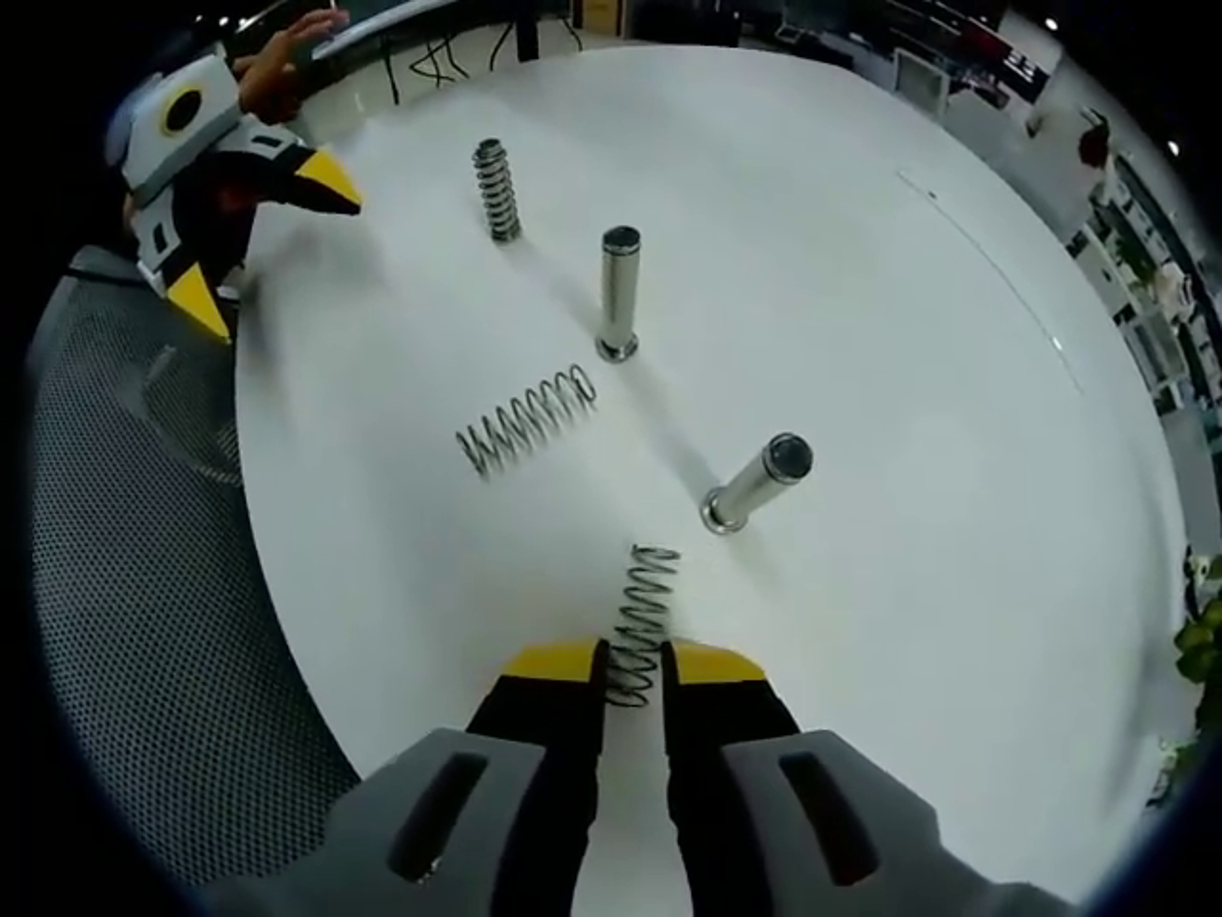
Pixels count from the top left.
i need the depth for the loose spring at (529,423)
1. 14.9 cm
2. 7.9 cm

1

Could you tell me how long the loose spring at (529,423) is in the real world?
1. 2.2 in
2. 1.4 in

1

